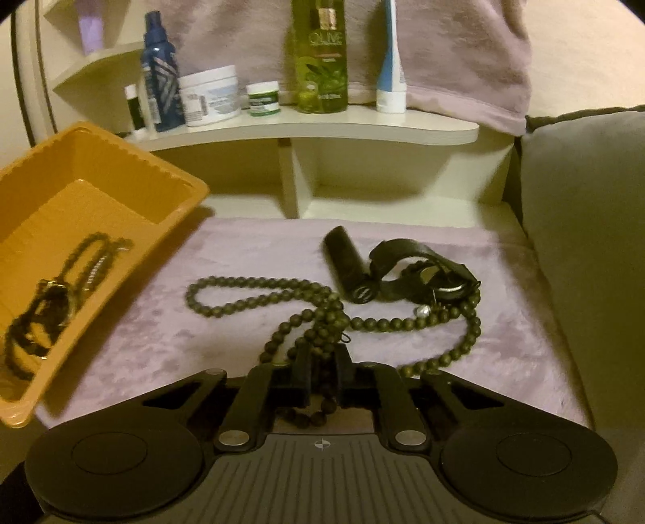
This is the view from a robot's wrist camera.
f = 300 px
Is the mauve towel at pixel 161,323 at a shallower depth than point 433,221? Don't guess: give 'none' if it isn't shown.
Answer:
yes
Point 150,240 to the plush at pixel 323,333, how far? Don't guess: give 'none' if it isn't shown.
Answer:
none
